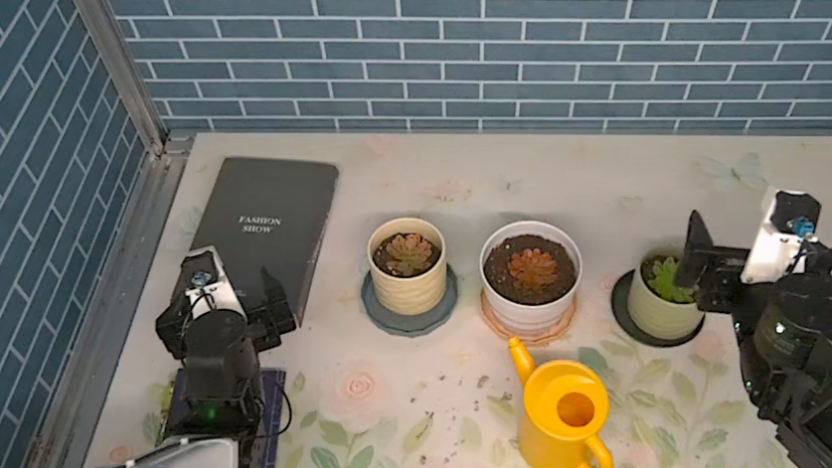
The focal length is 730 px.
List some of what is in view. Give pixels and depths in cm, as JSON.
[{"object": "yellow watering can", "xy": [566, 401], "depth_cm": 81.2}, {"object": "cream ribbed plant pot", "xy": [407, 254], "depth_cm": 96.7}, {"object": "pink saucer", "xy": [566, 328], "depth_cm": 99.2}, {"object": "pink-green succulent", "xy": [402, 253], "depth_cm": 96.8}, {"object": "dark green saucer", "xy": [618, 297], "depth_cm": 102.2}, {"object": "grey-blue saucer", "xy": [406, 325], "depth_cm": 99.1}]
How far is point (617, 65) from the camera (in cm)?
116.1
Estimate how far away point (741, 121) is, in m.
1.27
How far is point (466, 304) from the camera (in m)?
1.03
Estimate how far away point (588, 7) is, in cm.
108.1
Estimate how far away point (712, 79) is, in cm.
118.9
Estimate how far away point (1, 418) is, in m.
0.87
